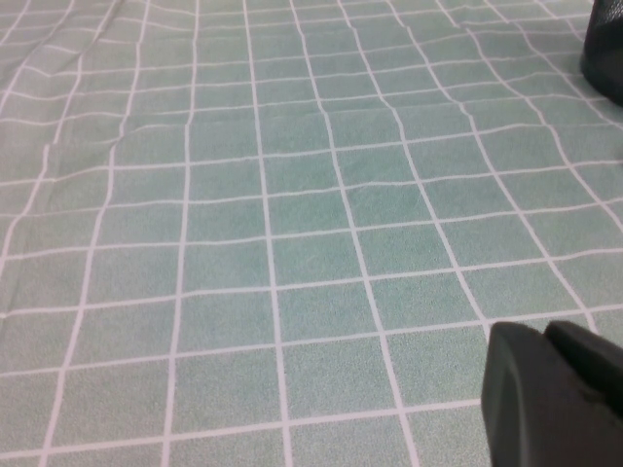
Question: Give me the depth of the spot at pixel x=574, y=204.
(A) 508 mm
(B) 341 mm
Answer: B

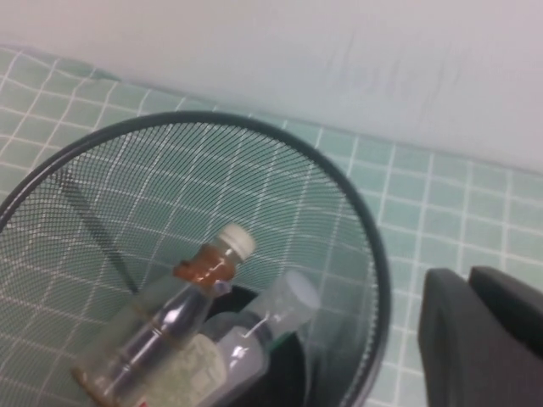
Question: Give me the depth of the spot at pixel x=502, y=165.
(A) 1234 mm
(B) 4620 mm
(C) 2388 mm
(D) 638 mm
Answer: D

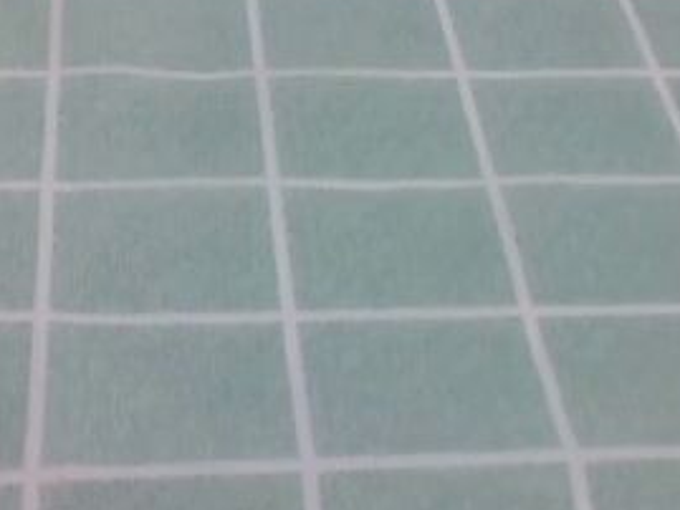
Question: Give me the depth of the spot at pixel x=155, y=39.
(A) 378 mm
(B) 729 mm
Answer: A

